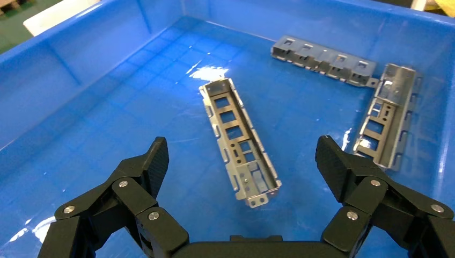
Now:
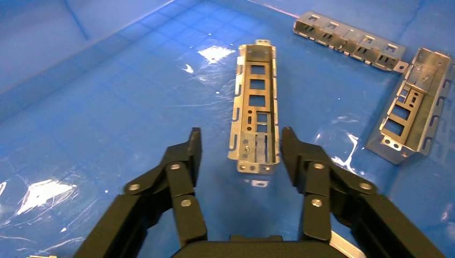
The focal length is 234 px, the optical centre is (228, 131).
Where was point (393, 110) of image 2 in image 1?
[367, 126]
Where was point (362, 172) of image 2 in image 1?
hidden
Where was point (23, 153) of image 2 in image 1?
[31, 204]
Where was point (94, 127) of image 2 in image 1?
[94, 171]
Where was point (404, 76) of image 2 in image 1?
[375, 92]
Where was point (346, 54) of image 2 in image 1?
[322, 73]
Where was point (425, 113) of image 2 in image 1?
[397, 126]
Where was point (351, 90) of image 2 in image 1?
[329, 109]
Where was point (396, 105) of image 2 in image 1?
[370, 121]
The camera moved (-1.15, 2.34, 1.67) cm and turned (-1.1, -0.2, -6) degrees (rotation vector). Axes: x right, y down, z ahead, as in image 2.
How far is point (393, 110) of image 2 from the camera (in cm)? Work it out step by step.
In image 1: (367, 126)
Lens distortion: small
With the camera's turn undone = (367, 126) rotated by (1.1, 0.2, 6) degrees = (368, 136)
Shift in y = 136 − 110 = 26 px
Pixels from centre = 136 − 131 = 5 px
Depth = (focal length × move down − pixels from centre × move ahead) / shift = (234 × 2.34 − 5 × 1.67) / 26 = (547.56 − 8.35) / 26 = 539.21 / 26 = 20.7 cm
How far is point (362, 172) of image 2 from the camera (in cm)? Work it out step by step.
In image 1: hidden, so can't triangulate
Depth ≈ 17.9 cm
